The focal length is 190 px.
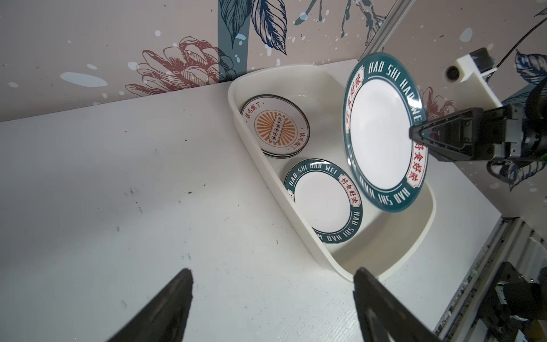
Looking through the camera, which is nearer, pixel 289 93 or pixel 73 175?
pixel 73 175

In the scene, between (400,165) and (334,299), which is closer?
(400,165)

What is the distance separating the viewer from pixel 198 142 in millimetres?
431

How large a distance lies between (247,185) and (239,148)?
0.09m

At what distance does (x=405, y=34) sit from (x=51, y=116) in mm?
1032

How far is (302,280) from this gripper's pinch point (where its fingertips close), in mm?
303

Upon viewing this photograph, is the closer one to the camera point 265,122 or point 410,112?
point 410,112

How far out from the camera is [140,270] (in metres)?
0.30

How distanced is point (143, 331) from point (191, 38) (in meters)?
0.51

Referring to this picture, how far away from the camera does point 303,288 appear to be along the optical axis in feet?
1.14

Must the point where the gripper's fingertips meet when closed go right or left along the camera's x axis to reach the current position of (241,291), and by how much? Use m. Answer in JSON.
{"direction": "left", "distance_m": 0.050}

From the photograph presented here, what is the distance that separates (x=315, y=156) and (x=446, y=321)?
1.386ft

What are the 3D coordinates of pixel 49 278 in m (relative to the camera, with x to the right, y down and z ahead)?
(-0.313, 0.146, 0.270)

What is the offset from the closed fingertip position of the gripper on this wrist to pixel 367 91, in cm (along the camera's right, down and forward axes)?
(11.8, -13.8, 14.2)

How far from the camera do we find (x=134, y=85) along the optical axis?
1.430ft

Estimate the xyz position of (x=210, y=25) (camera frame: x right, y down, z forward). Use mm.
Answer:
(-138, -295, 430)

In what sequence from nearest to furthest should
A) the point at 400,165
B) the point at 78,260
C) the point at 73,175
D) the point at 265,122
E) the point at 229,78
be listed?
the point at 400,165
the point at 78,260
the point at 73,175
the point at 265,122
the point at 229,78

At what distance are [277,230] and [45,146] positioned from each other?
449 mm

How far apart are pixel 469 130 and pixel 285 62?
51.3 centimetres

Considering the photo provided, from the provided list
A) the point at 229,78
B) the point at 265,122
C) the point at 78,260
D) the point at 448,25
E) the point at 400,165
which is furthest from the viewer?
the point at 448,25

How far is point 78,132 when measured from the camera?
0.37m

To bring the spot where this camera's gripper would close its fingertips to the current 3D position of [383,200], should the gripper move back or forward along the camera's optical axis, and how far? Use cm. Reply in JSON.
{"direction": "forward", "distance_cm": 13.8}

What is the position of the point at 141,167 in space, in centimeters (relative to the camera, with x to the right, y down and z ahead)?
(-25.3, 0.1, 37.4)

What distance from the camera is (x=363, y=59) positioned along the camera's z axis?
0.708ft

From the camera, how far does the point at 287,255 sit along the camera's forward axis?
1.208 feet

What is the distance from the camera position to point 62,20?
30.6cm

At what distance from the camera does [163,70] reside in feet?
1.46
